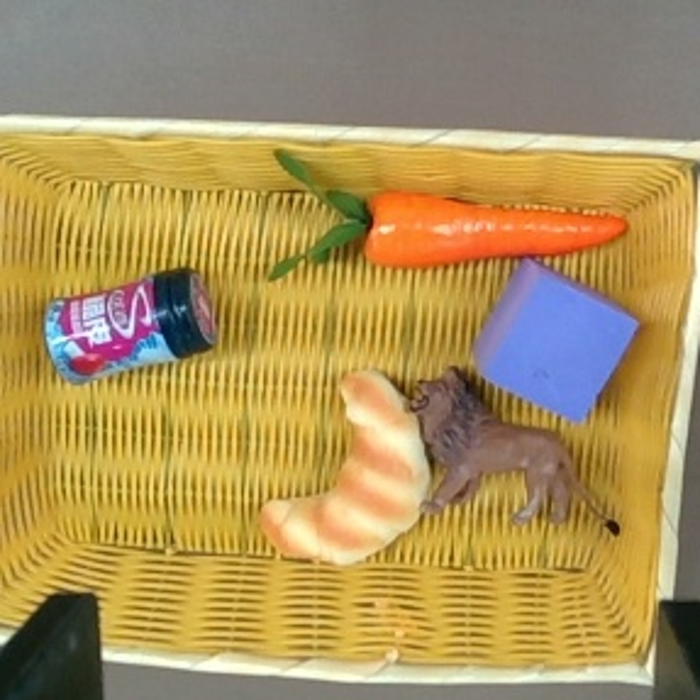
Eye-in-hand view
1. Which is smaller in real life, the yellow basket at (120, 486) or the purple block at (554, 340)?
The purple block.
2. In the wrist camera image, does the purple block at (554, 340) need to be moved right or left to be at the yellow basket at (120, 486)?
Left.
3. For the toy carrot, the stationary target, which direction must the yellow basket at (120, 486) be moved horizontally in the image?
Right.
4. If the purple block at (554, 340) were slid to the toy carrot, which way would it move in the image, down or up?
Up.
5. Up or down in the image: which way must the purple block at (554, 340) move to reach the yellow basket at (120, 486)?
Down.
